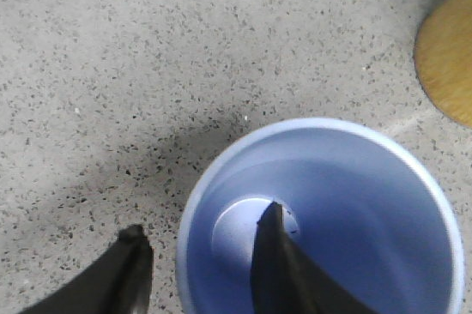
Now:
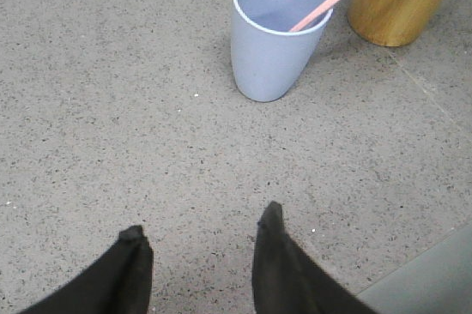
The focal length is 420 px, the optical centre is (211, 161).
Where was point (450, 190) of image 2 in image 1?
out of view
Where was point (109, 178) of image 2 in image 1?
out of view
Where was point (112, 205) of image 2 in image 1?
out of view
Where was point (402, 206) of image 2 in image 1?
out of view
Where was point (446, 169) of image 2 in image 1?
out of view
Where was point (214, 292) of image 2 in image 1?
out of view
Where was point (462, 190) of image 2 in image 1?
out of view
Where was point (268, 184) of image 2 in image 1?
out of view
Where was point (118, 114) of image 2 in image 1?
out of view
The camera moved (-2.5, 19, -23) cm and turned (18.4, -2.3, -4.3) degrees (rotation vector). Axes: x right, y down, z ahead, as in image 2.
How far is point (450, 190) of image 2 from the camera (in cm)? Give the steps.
In image 1: out of view, so can't triangulate
Estimated depth ≈ 37.5 cm
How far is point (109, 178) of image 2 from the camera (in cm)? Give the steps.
In image 1: out of view, so can't triangulate
Estimated depth ≈ 36.5 cm
